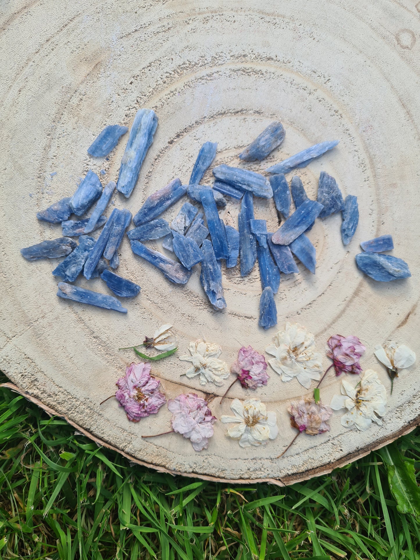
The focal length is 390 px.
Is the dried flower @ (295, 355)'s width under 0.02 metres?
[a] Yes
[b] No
[b]
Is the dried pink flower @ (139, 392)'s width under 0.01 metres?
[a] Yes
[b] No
[b]
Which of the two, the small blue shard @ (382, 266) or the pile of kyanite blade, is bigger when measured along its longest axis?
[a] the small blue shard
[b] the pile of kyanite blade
[b]
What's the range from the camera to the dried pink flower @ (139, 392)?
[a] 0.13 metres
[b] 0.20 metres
[b]
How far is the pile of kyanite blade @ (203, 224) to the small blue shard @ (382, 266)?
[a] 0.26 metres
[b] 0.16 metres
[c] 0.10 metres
[c]
